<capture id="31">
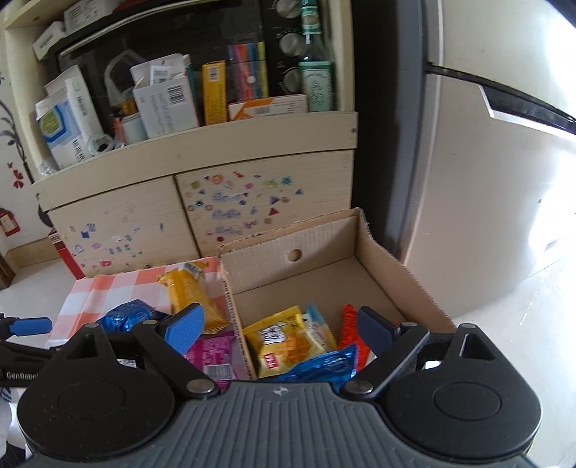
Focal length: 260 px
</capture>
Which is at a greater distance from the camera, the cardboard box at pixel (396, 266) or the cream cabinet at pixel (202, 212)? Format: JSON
{"estimate": "cream cabinet"}

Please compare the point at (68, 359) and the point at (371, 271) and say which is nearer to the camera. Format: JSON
{"estimate": "point at (68, 359)"}

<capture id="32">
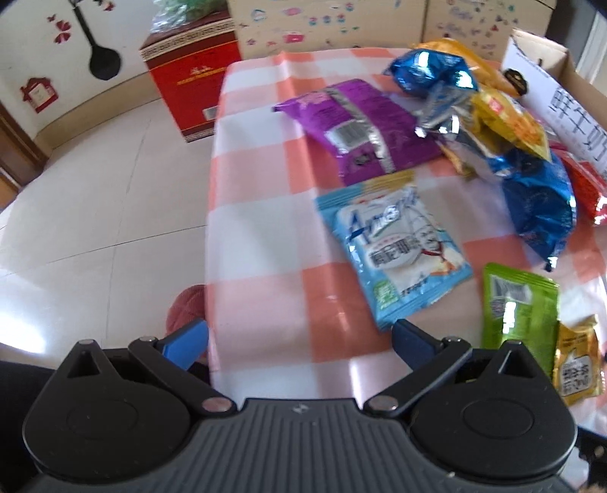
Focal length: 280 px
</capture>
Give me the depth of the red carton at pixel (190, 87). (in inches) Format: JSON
{"estimate_in": 19.8}

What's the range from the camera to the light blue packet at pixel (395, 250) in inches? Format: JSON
{"estimate_in": 6.1}

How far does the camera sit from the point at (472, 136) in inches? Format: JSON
{"estimate_in": 6.2}

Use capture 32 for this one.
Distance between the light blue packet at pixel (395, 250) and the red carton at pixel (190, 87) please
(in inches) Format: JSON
{"estimate_in": 22.9}

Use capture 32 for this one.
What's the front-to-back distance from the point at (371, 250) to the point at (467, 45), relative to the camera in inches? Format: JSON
{"estimate_in": 5.6}

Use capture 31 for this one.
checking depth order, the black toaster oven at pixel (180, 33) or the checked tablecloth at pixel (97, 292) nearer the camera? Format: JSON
{"estimate": "black toaster oven"}

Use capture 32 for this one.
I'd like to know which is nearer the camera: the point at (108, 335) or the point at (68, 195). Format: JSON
{"estimate": "point at (108, 335)"}

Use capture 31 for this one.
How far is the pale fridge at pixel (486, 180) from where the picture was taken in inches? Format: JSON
{"estimate_in": 12.1}

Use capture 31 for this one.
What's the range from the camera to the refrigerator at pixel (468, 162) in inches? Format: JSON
{"estimate_in": 11.3}

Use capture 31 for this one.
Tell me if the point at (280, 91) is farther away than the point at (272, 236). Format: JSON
{"estimate": true}

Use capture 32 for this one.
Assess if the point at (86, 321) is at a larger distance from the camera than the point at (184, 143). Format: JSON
{"estimate": false}

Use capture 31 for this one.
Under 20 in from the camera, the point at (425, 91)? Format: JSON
{"estimate": true}

